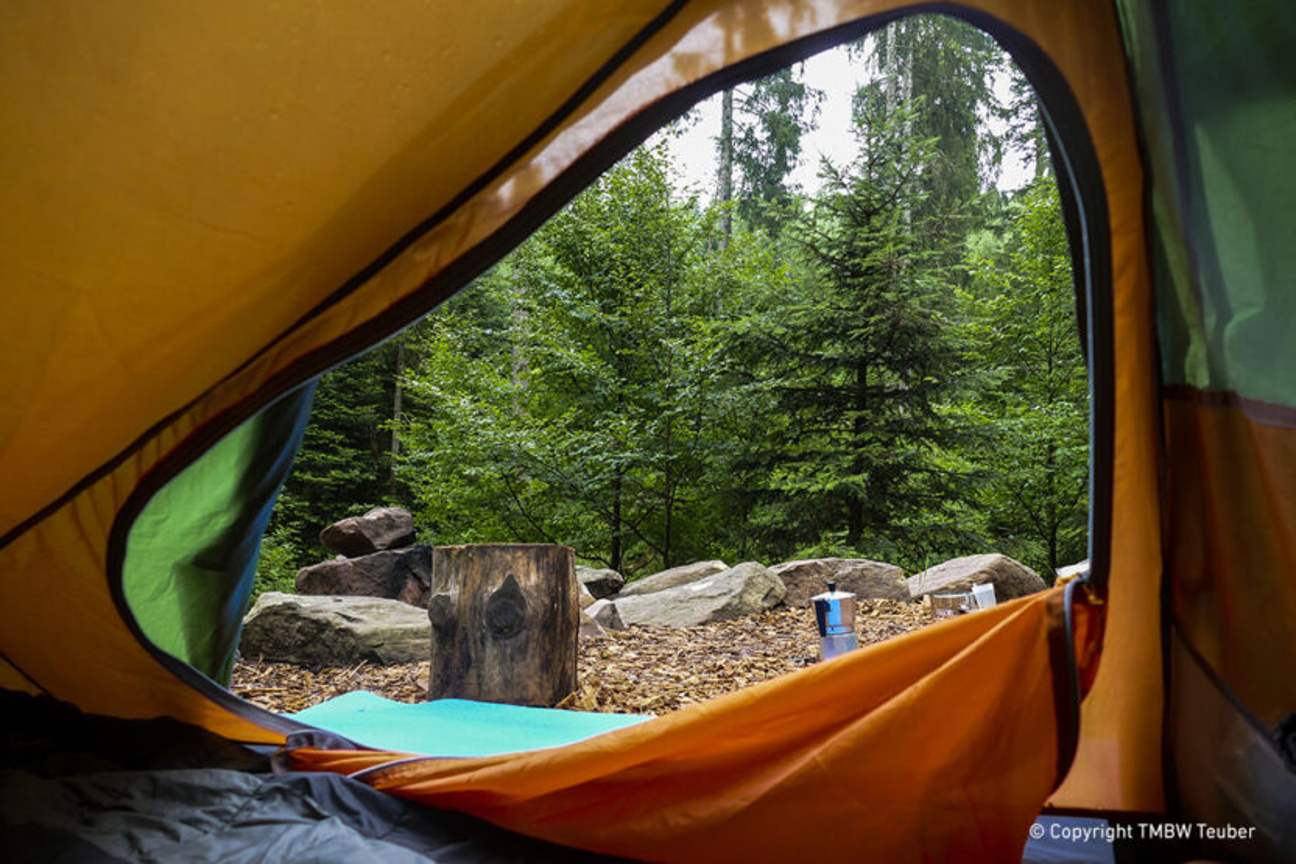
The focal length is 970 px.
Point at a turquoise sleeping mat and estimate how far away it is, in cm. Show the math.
Position in the image: (457, 724)
Edges: (288, 715), (647, 718)
Apparent size = √((647 - 288)² + (718 - 715)²) = 359 px
Physical size ≈ 67.5 cm
Distance from the camera = focal length × physical size / apparent size = 970 × 67.5 / 359 = 182.4 cm
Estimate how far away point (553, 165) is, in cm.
113.7
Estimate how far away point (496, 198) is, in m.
1.16
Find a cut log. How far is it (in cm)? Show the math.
Position in the image: (503, 623)
Edges: (503, 544), (503, 701)
Apparent size = 701 - 544 = 157 px
Physical size ≈ 35.2 cm
Distance from the camera = focal length × physical size / apparent size = 970 × 35.2 / 157 = 217.5 cm
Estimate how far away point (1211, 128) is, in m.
1.02
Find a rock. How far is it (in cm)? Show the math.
Position in the image: (334, 631)
Edges: (243, 628), (430, 634)
Apparent size = √((430 - 243)² + (634 - 628)²) = 187 px
Physical size ≈ 53.7 cm
Distance from the camera = focal length × physical size / apparent size = 970 × 53.7 / 187 = 278.6 cm
